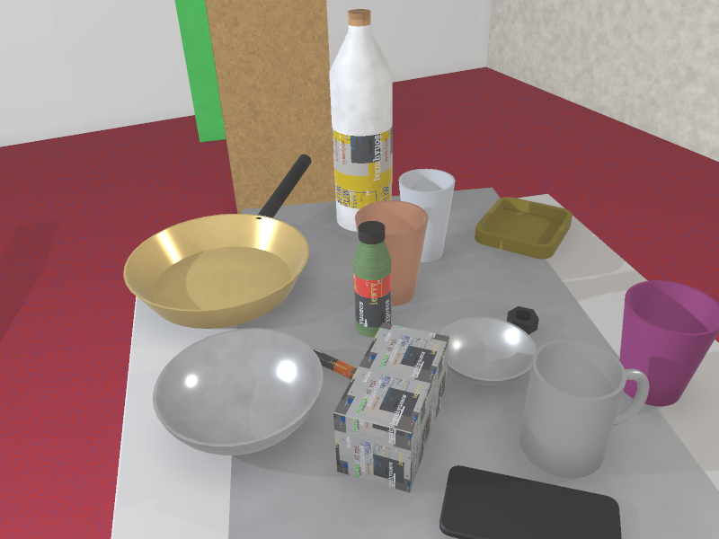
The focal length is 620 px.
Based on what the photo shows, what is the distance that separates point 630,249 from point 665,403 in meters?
2.091

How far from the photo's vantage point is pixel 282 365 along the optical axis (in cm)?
66.7

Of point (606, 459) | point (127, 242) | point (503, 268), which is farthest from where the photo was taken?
point (127, 242)

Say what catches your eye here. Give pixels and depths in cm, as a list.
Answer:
- bowl (488,350): 70.3 cm
- bottle (360,120): 85.0 cm
- cup (430,204): 81.0 cm

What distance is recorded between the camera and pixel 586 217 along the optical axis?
277.7 cm

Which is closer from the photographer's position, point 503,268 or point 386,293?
point 386,293

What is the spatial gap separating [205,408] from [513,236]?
20.37 inches

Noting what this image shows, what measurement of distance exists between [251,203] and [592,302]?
7.169 feet

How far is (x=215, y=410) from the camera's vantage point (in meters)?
0.636

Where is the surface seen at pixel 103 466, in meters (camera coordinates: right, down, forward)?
(-0.698, 0.539, 1.680)

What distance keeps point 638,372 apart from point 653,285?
4.93 inches

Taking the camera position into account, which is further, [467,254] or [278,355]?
[467,254]

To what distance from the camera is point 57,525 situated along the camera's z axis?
5.020 feet

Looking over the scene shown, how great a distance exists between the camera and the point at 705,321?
24.16 inches

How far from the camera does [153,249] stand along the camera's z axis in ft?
2.810

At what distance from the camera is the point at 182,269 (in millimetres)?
863

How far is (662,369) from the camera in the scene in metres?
0.597

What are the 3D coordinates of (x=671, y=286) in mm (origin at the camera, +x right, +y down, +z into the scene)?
(322, 17, 633)
